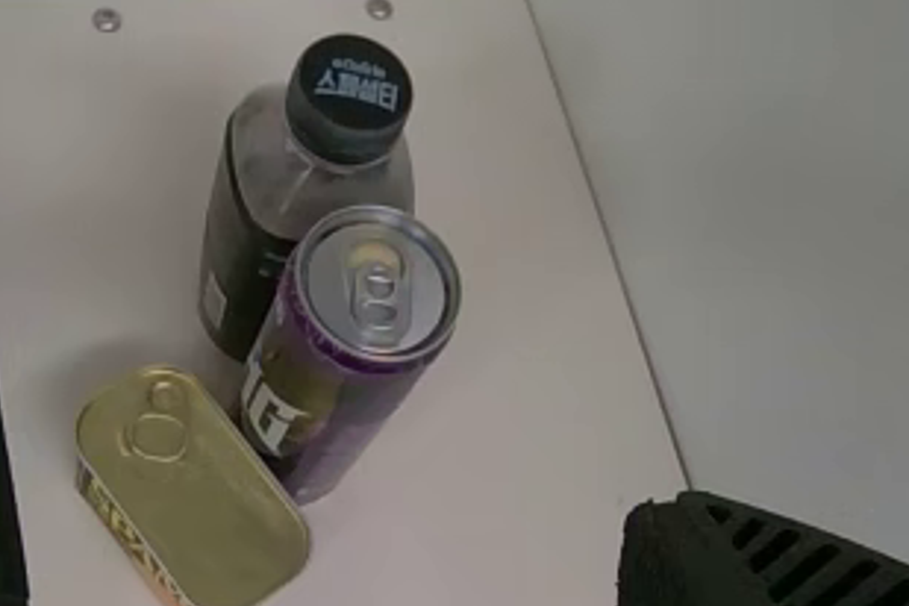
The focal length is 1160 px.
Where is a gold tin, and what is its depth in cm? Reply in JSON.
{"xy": [175, 483], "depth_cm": 43.6}
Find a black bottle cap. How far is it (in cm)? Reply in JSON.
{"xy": [351, 89], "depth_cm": 37.0}
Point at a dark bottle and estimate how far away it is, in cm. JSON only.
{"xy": [313, 145], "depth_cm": 37.7}
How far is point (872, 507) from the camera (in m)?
0.440
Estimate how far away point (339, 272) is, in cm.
36.4
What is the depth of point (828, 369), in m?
0.452
